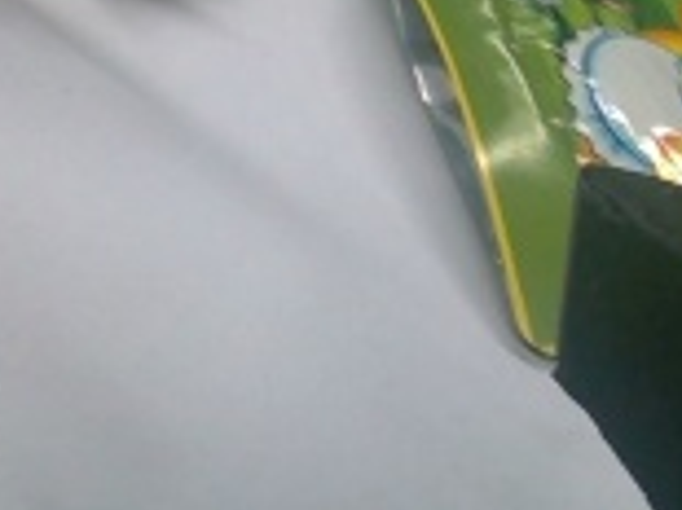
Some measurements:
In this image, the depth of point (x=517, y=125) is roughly 20.2 cm.
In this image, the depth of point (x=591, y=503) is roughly 17.9 cm.
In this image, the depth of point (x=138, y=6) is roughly 23.8 cm.
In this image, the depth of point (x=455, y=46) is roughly 21.1 cm.
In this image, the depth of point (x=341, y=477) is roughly 17.3 cm.
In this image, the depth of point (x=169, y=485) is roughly 16.6 cm.
